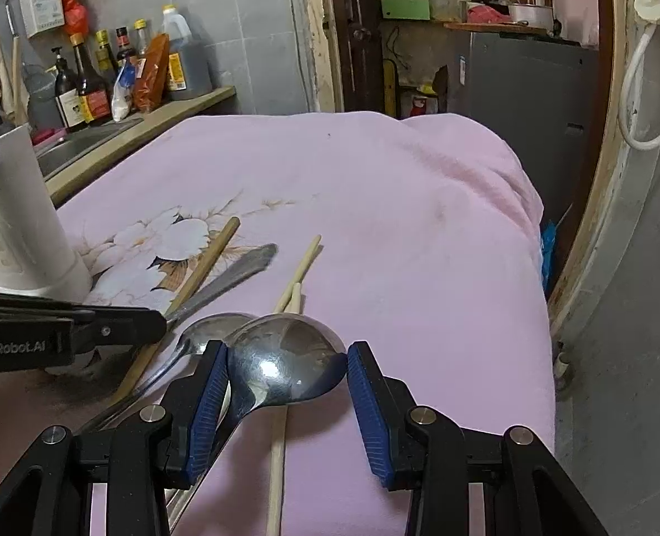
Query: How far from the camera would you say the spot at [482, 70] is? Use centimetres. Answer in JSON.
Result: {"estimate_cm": 84.1}
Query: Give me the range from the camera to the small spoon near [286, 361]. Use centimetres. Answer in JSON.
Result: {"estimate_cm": 11.0}
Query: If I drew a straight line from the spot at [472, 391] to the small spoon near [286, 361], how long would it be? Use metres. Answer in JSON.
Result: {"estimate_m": 0.086}
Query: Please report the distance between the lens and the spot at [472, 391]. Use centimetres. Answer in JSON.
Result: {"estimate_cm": 13.6}
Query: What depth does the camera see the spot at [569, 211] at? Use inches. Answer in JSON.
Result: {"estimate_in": 34.9}
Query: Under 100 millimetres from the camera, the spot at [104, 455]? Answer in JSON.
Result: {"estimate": true}
